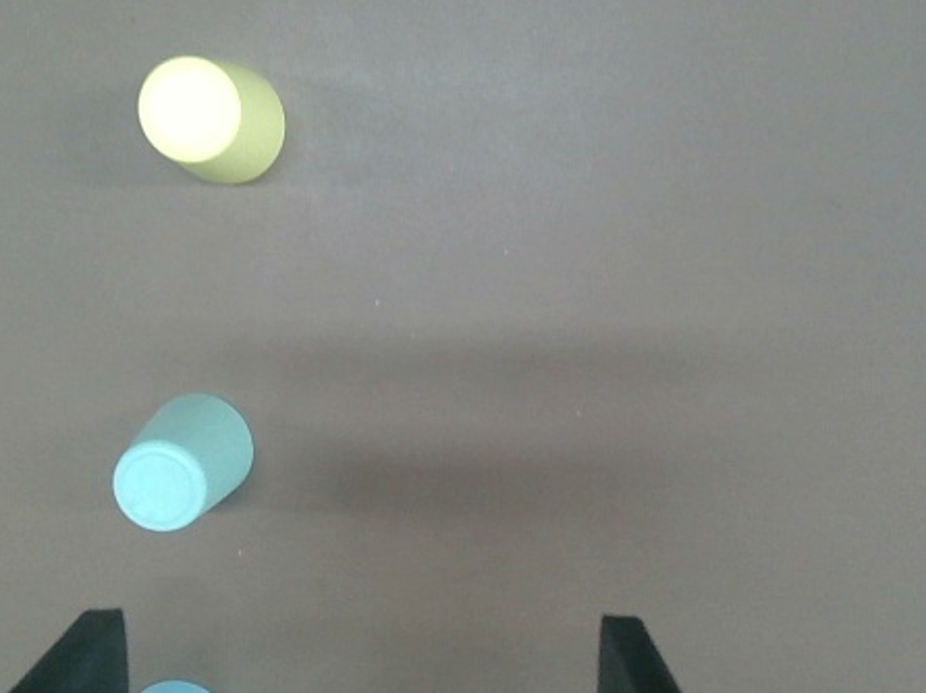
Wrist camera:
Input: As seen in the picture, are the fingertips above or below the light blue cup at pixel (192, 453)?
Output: In the picture, the fingertips are below the light blue cup at pixel (192, 453).
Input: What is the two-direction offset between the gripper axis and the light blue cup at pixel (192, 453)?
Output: Shift 12.3 cm left and 4.2 cm down.
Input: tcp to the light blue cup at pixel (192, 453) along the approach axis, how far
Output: Approx. 30.8 cm.
